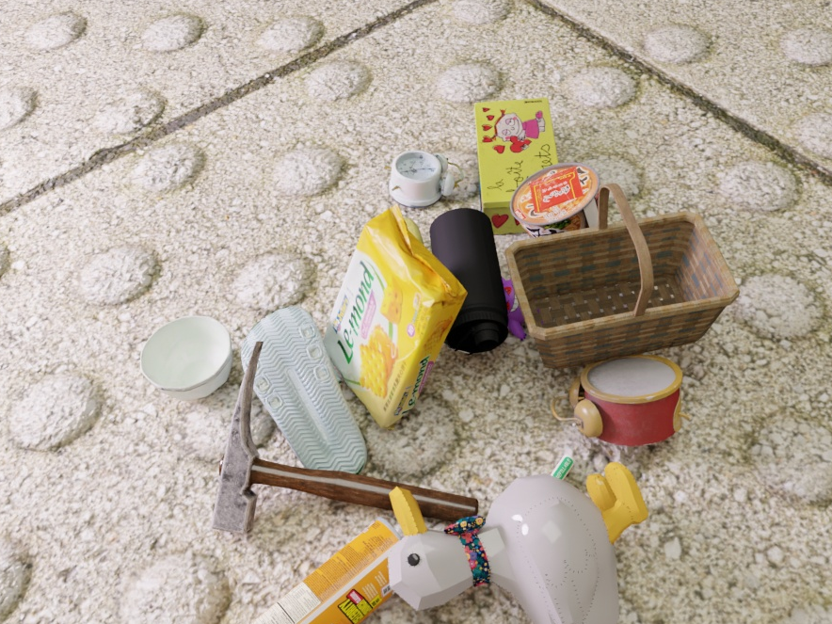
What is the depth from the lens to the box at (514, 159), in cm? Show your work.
Edges: (508, 100), (519, 233)
Actual size across the line of sight ≈ 20.1 cm
Size in pixels = sqrt((519 - 508)^2 + (233 - 100)^2) = 133 px
Focal length ≈ 860 px
Depth = focal length * actual size / size in pixels = 860 * 20.1 / 133 = 130.0 cm
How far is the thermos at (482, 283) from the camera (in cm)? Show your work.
Edges: (457, 208), (480, 352)
Actual size across the line of sight ≈ 18.9 cm
Size in pixels = sqrt((480 - 457)^2 + (352 - 208)^2) = 146 px
Depth = focal length * actual size / size in pixels = 860 * 18.9 / 146 = 111.3 cm
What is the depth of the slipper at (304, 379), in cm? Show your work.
Edges: (281, 308), (349, 473)
Actual size across the line of sight ≈ 22.2 cm
Size in pixels = sqrt((349 - 281)^2 + (473 - 308)^2) = 178 px
Depth = focal length * actual size / size in pixels = 860 * 22.2 / 178 = 107.3 cm
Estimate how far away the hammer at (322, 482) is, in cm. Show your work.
Edges: (253, 345), (477, 511)
Actual size across the line of sight ≈ 32.0 cm
Size in pixels = sqrt((477 - 253)^2 + (511 - 345)^2) = 279 px
Depth = focal length * actual size / size in pixels = 860 * 32.0 / 279 = 98.6 cm
